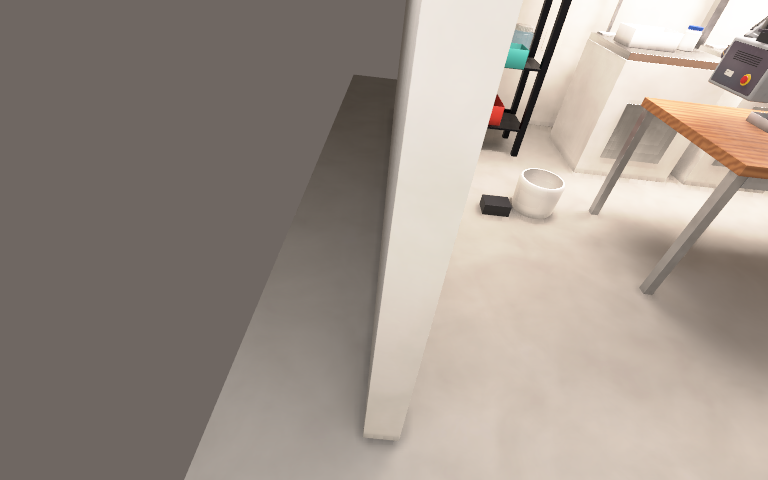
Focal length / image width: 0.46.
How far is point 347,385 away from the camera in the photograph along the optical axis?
1461 millimetres

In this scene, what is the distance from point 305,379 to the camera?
4.803 ft

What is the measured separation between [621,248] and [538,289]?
0.80 metres

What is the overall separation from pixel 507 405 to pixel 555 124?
9.758 feet

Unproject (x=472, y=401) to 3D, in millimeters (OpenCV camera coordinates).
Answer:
(350, 639, 1459)

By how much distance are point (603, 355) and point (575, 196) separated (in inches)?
58.05

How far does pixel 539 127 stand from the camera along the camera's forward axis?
385.2 cm

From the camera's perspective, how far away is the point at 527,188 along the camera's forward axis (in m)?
2.41

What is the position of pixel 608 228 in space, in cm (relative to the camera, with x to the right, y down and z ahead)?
(152.5, -7.8, 250.5)

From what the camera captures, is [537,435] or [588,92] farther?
[588,92]

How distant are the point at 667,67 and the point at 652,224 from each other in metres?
1.10

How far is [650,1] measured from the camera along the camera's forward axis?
316.7 cm

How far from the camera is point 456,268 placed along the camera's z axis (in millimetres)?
2051

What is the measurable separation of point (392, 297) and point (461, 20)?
21.88 inches

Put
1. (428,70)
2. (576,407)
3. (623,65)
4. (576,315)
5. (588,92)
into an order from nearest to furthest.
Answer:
1. (428,70)
2. (576,407)
3. (576,315)
4. (623,65)
5. (588,92)

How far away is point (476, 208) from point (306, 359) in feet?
5.13

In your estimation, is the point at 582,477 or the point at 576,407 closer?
the point at 582,477

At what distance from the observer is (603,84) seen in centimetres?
280.9

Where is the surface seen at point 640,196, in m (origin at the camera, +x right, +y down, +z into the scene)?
(2.016, -0.342, 2.898)

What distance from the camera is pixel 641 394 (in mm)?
1554

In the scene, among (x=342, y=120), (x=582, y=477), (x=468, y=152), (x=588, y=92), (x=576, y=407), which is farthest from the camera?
(x=342, y=120)

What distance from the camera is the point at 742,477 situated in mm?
1333

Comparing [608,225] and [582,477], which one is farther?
[608,225]
